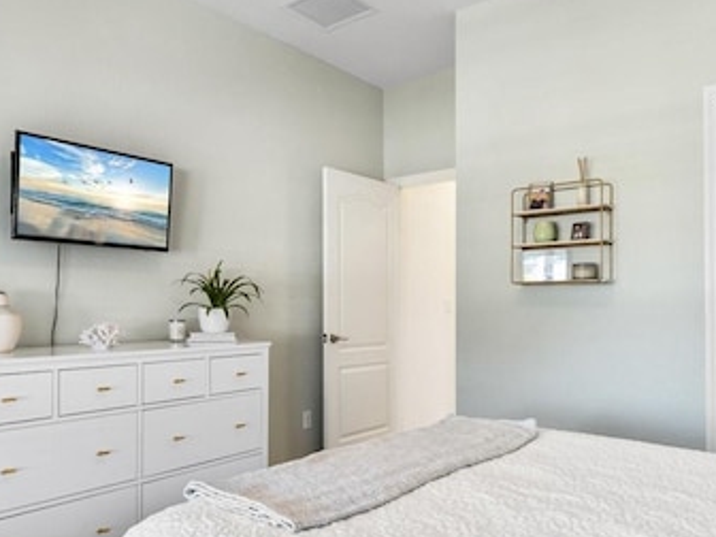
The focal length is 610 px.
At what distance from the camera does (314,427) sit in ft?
12.9

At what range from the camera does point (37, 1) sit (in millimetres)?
2719

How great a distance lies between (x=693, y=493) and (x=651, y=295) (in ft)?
4.93

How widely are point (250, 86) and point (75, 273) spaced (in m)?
1.57

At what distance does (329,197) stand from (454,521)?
2.88m

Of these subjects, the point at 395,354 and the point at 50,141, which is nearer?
the point at 50,141

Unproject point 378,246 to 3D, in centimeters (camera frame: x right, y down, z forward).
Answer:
(13, -15, 431)

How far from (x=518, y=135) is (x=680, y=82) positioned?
75cm

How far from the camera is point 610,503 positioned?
1383 mm

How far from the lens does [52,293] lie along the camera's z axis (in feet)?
8.82

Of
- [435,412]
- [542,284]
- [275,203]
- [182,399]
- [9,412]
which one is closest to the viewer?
[9,412]

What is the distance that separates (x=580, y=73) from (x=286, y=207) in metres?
1.82

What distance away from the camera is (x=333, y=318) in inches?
154

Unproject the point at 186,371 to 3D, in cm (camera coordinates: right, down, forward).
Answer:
(-75, 45, 259)

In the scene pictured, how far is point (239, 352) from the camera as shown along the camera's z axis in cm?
283

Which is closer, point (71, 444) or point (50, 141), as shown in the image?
point (71, 444)

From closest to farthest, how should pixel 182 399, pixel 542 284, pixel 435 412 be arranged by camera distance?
pixel 182 399, pixel 542 284, pixel 435 412

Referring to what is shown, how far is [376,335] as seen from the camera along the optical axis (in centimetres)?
424

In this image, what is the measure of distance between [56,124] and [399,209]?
248 cm

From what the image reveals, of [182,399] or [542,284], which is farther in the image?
[542,284]

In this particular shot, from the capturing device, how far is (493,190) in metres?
3.35

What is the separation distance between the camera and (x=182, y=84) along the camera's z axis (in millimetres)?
3319

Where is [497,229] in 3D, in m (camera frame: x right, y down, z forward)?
(0.74, -0.20, 3.33)
